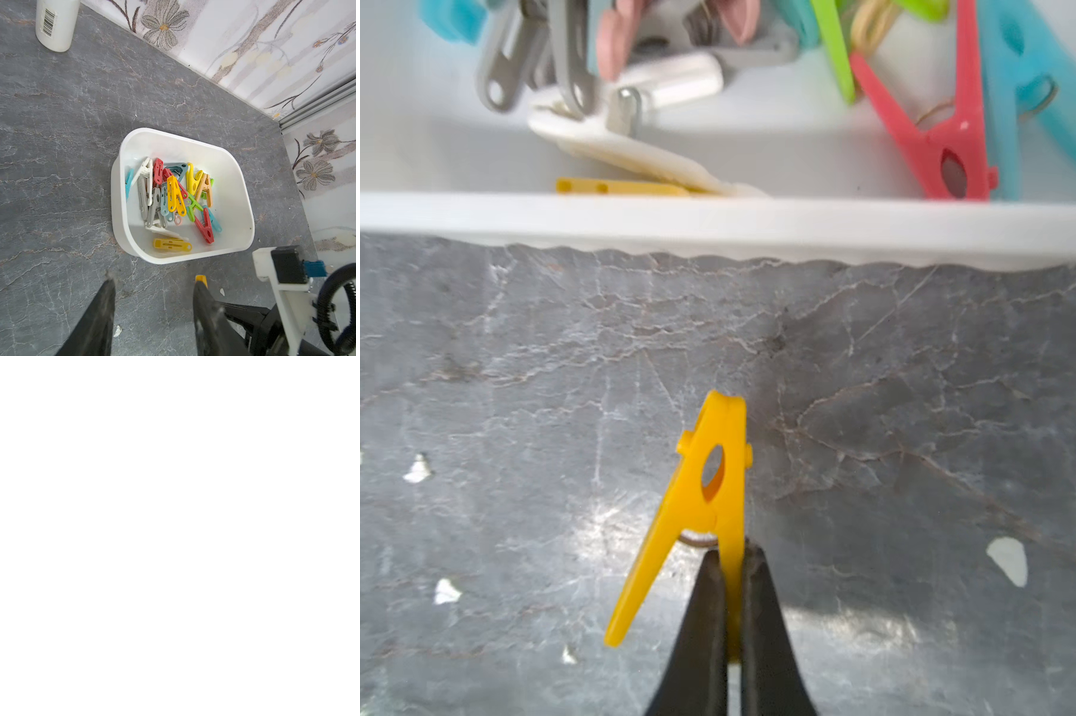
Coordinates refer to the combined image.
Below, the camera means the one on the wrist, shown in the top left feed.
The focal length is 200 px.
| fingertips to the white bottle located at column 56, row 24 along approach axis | 26.6 centimeters |
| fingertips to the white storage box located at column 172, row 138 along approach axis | 22.6 centimeters |
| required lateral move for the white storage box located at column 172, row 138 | right |
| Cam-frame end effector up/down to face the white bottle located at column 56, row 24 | up |
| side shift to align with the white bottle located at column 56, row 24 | left 13.1 centimeters |
